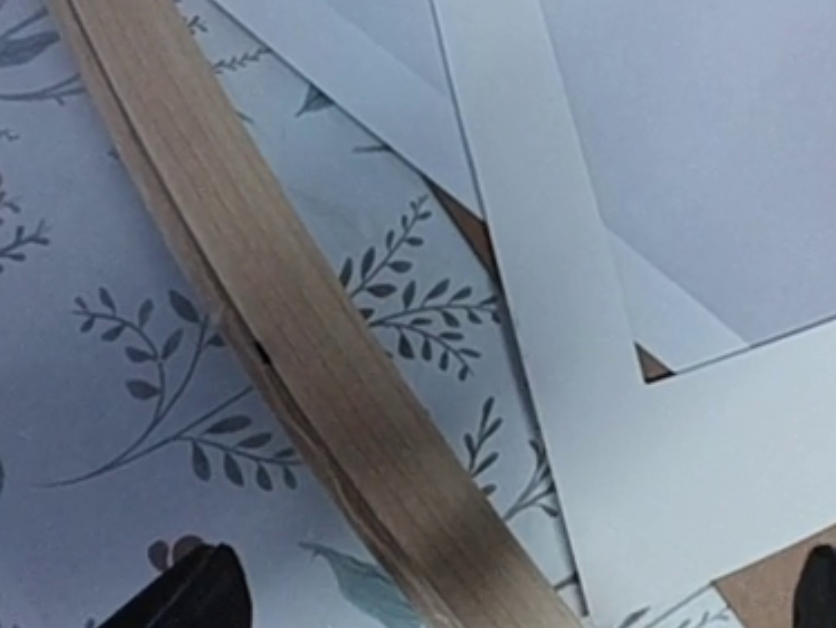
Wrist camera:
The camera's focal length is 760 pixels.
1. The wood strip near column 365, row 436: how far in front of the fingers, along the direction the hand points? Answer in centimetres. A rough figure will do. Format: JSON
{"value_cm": 3}
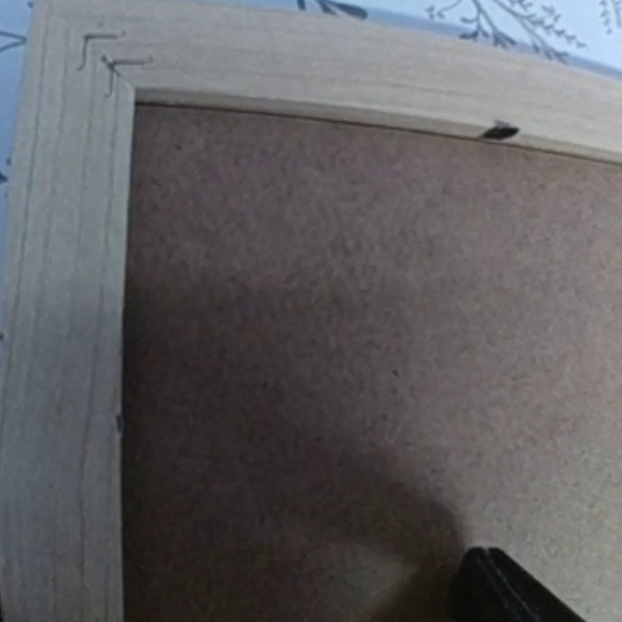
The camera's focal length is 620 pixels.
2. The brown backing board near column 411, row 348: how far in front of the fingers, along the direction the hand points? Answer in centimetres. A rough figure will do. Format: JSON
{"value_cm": 3}
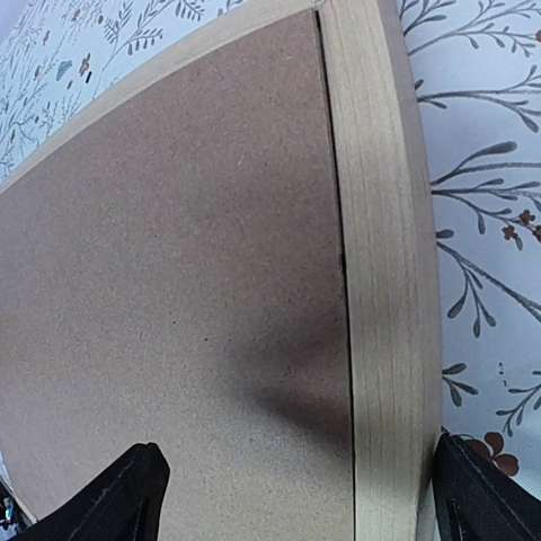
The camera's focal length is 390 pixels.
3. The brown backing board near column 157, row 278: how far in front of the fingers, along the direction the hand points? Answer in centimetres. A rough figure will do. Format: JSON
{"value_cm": 7}
